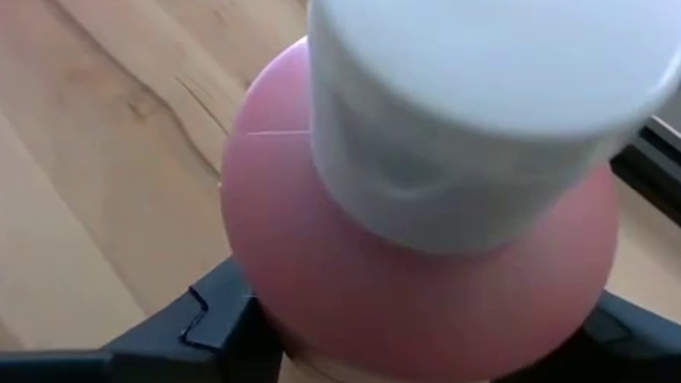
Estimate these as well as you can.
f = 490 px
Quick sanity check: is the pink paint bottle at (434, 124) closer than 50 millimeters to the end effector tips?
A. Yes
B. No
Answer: B
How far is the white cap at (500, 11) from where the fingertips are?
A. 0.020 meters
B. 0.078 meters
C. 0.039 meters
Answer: B
